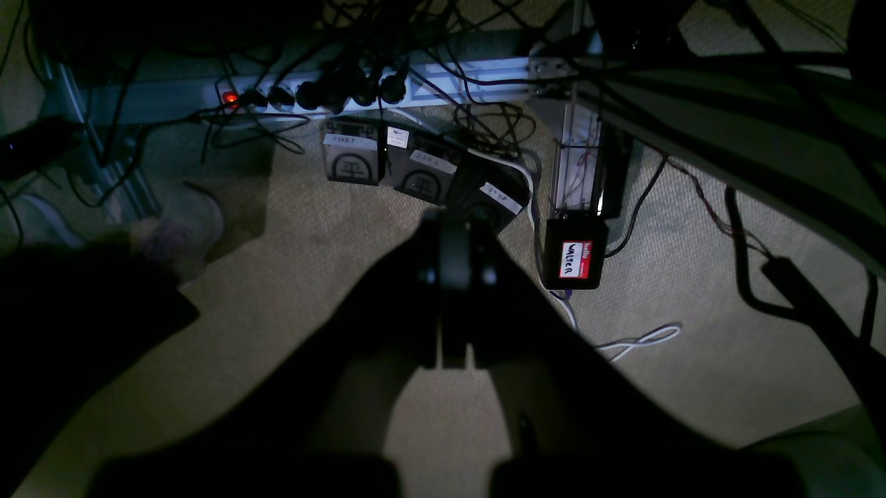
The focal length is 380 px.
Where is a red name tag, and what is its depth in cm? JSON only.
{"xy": [576, 256], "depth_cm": 64.3}
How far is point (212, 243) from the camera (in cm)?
73.1
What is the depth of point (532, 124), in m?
0.615
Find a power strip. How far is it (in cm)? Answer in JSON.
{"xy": [431, 85], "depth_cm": 55.8}
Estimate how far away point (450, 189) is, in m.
0.653
